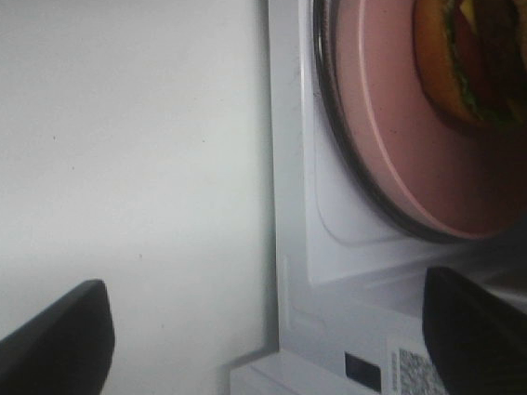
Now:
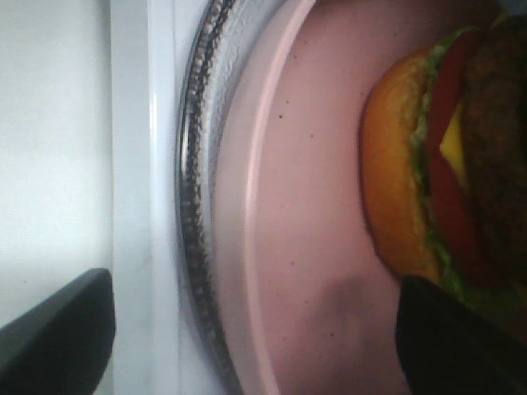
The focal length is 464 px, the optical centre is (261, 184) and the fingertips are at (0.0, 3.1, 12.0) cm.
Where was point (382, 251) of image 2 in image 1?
[426, 88]
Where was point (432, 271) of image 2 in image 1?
[456, 92]
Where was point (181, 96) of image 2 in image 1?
out of view
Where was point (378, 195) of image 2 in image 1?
[424, 46]
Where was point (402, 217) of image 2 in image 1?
[438, 56]
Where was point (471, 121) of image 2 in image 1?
out of view
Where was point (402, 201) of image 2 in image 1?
[439, 46]
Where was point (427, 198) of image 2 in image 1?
[453, 44]
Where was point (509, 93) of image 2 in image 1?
out of view
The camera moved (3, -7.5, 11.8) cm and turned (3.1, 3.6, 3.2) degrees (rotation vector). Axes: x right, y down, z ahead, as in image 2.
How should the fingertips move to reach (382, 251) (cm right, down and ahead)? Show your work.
Match in image 1: (426, 88)
Lens distortion: small
Corrected for the turn = (426, 88) rotated by (-3.1, -3.6, -3.2) degrees = (388, 108)
Disparity in y = 108 − 251 = -143 px
Pixels from centre = 108 − 184 = -76 px
Depth = (focal length × move down − pixels from centre × move ahead) / disparity = (464 × (-7.5) − (-76) × 11.8) / (-143) = (-3480 − (-896.8)) / (-143) = -2583.2 / (-143) = 18.1 cm
Right of the camera = (x − centre x) × depth / focal length = (382 − 261) × 18.1 / 464 = 4.7 cm
Down from the camera = (y − centre y) × depth / focal length = (251 − 184) × 18.1 / 464 = 2.6 cm
Offset = (right, down, depth) − fingertips = (4.7, 2.6, 18.1) − (0.0, 3.1, 12.0) = (4.7, -0.5, 6.1) cm
Would closing now pinch that exact spot? no
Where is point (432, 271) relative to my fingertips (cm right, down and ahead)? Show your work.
Match in image 1: (456, 92)
Lens distortion: small
Corrected for the turn = (456, 92) rotated by (-3.1, -3.6, -3.2) degrees = (416, 110)
Disparity in y = 110 − 271 = -161 px
Pixels from centre = 110 − 184 = -74 px
Depth = (focal length × move down − pixels from centre × move ahead) / disparity = (464 × (-7.5) − (-74) × 11.8) / (-161) = (-3480 − (-873.2)) / (-161) = -2606.8 / (-161) = 16.2 cm
Right of the camera = (x − centre x) × depth / focal length = (432 − 261) × 16.2 / 464 = 6.0 cm
Down from the camera = (y − centre y) × depth / focal length = (271 − 184) × 16.2 / 464 = 3.0 cm
Offset = (right, down, depth) − fingertips = (6.0, 3.0, 16.2) − (0.0, 3.1, 12.0) = (6.0, -0.1, 4.2) cm
Would closing now pinch that exact spot? no
